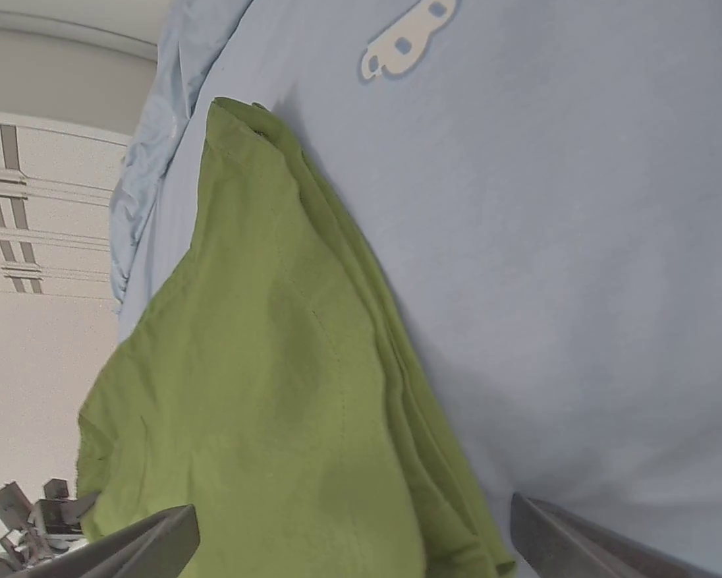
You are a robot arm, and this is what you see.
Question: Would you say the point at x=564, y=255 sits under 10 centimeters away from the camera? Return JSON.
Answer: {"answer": true}

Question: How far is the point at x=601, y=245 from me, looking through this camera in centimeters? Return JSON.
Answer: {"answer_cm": 6.6}

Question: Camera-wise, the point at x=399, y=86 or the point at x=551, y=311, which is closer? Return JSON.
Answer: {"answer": "point at x=551, y=311"}

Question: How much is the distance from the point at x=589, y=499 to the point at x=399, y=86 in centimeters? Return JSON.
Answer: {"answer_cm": 14.1}

